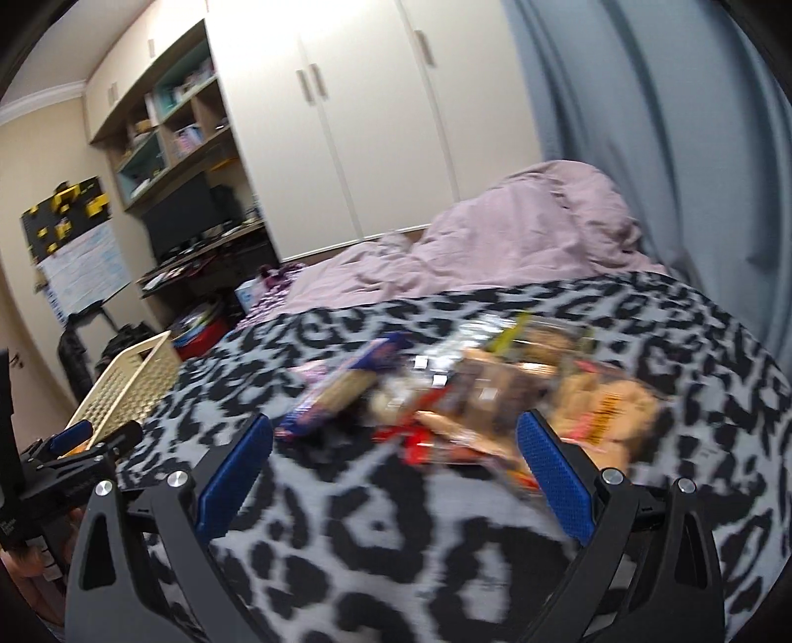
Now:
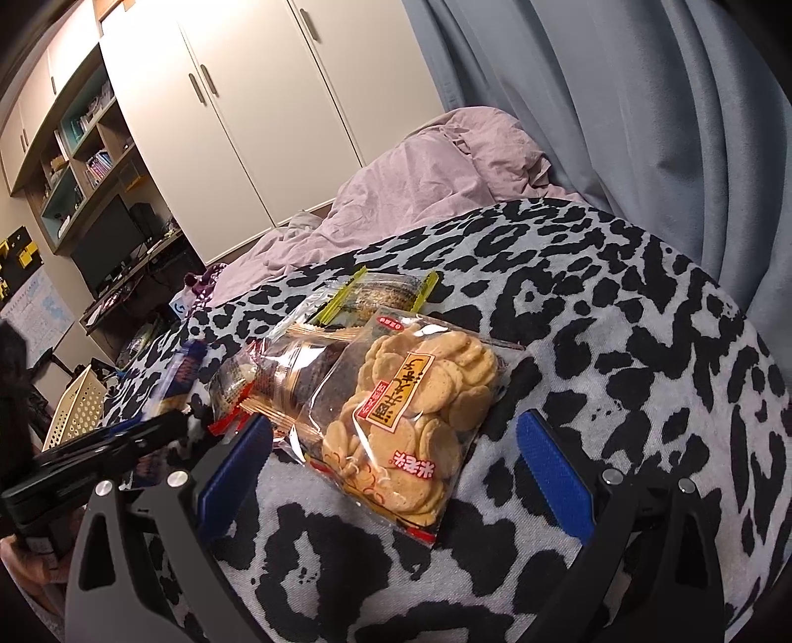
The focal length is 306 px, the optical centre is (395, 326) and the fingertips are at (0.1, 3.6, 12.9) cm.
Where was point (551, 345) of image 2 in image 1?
[679, 400]
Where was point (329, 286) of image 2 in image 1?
[484, 318]
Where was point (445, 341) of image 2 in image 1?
[627, 387]
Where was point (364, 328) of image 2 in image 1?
[561, 366]
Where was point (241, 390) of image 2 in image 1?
[416, 403]
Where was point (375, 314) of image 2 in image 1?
[569, 356]
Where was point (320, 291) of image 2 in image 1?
[476, 321]
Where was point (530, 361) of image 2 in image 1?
[667, 410]
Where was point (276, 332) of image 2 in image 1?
[439, 351]
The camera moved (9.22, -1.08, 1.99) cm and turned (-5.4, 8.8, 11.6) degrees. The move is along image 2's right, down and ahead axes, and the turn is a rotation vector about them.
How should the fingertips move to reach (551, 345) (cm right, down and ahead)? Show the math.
Match in image 1: (679, 400)
Lens distortion: too large to triangulate
Estimated depth ≈ 13.8 cm
Right of the camera ≈ 7.8 cm
Down from the camera ≈ 0.9 cm
Offset = (right, down, depth) − fingertips = (7.8, 0.9, 13.8) − (0.1, 3.6, 12.9) = (7.7, -2.7, 0.9) cm
Between the fingers? no
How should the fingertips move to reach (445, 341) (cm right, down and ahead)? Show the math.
Match in image 1: (627, 387)
Lens distortion: too large to triangulate
Estimated depth ≈ 13.6 cm
Right of the camera = (x − centre x) × depth ÷ focal length = (445 − 395) × 13.6 ÷ 306 = 2.2 cm
Down from the camera = (y − centre y) × depth ÷ focal length = (341 − 326) × 13.6 ÷ 306 = 0.7 cm
Offset = (right, down, depth) − fingertips = (2.2, 0.7, 13.6) − (0.1, 3.6, 12.9) = (2.1, -2.9, 0.7) cm
Between the fingers? no
